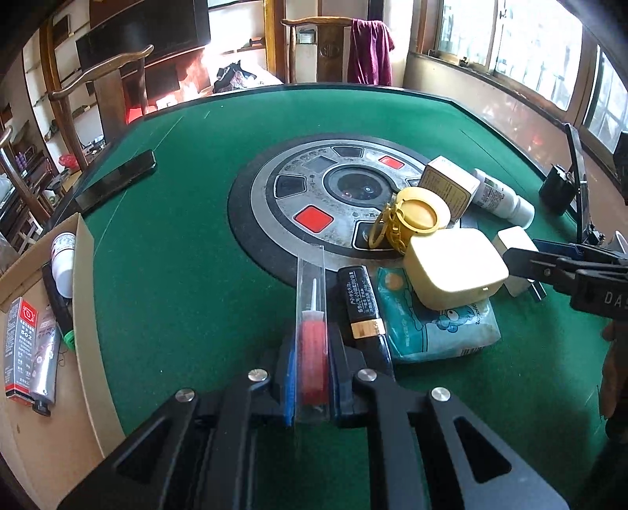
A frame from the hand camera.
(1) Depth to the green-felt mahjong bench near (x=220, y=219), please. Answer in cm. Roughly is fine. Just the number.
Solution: 18
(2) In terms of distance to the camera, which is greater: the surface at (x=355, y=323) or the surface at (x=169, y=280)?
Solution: surface at (x=169, y=280)
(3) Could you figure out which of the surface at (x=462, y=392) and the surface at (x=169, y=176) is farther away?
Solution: surface at (x=169, y=176)
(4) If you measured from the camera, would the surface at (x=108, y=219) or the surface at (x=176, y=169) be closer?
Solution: surface at (x=108, y=219)
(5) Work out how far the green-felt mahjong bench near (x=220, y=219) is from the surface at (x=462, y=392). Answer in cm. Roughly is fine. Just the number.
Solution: 21
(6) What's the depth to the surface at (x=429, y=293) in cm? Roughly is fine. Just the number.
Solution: 11
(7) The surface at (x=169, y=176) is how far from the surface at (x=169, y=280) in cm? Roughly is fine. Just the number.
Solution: 15
